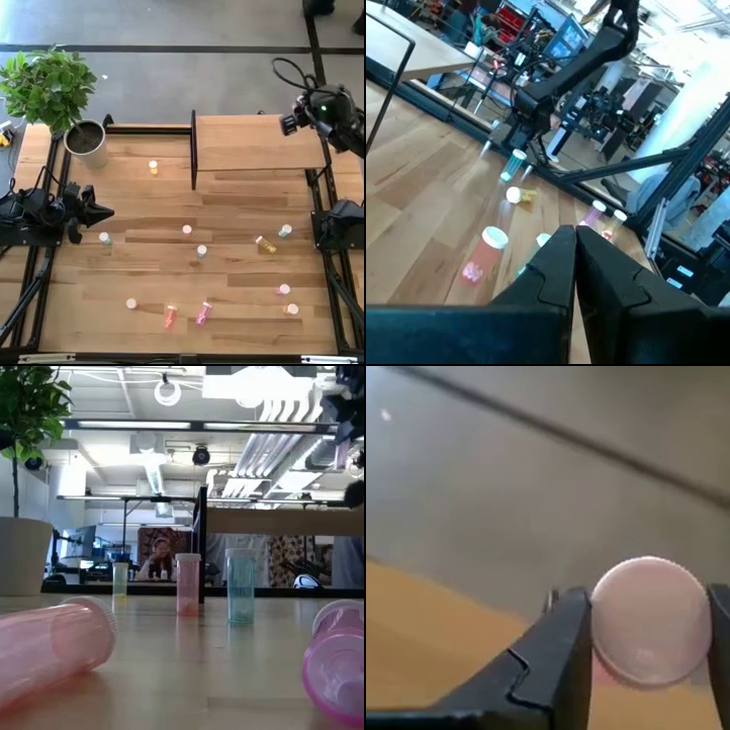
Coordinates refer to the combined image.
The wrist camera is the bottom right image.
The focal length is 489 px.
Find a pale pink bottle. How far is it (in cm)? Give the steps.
Position in the image: (643, 620)
Edges: (648, 556), (654, 689)
Apparent size = √((654 − 648)² + (689 − 556)²) = 133 px
Physical size ≈ 2.7 cm
Depth = focal length × physical size ÷ apparent size = 489 × 2.7 ÷ 133 = 9.9 cm
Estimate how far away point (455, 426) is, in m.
1.775
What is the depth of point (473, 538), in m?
1.492
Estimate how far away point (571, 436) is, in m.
1.918
